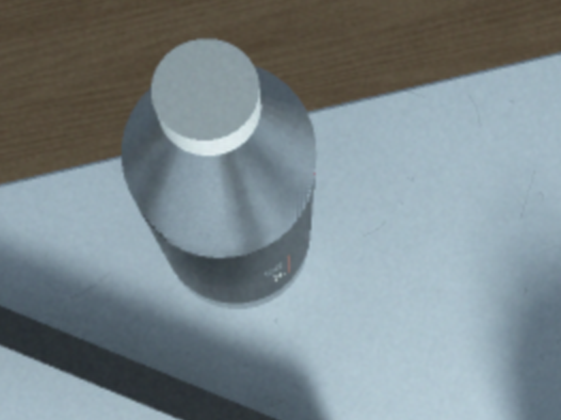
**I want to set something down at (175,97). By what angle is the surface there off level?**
0°

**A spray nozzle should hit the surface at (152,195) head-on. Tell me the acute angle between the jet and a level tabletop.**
28°

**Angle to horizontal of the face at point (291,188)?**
63°

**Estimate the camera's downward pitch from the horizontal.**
75°

